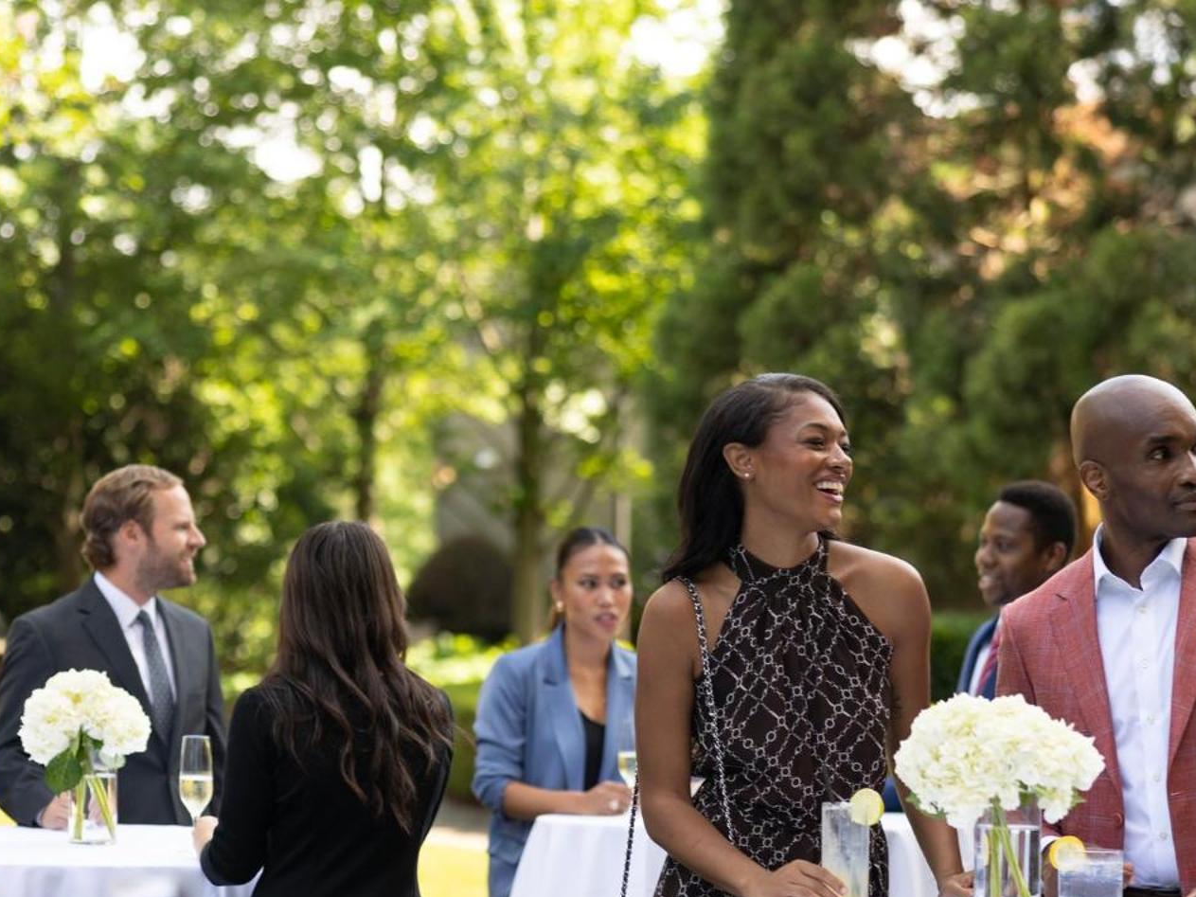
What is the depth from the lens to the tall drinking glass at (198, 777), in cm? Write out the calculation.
Edge pixels: (196, 734), (195, 820)
Actual size across the view: about 25.7 cm
Size in pixels = sqrt((196 - 195)^2 + (820 - 734)^2) = 86 px
Focal length: about 2090 px
Depth = focal length * actual size / size in pixels = 2090 * 25.7 / 86 = 624.6 cm
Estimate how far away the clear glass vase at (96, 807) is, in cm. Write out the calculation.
Edge pixels: (95, 771), (95, 844)
Actual size across the view: about 23.3 cm
Size in pixels = 844 - 771 = 73 px
Depth = focal length * actual size / size in pixels = 2090 * 23.3 / 73 = 667.1 cm
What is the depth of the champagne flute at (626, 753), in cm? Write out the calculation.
Edge pixels: (624, 718), (628, 788)
Actual size across the view: about 24.5 cm
Size in pixels = sqrt((628 - 624)^2 + (788 - 718)^2) = 70 px
Depth = focal length * actual size / size in pixels = 2090 * 24.5 / 70 = 731.5 cm
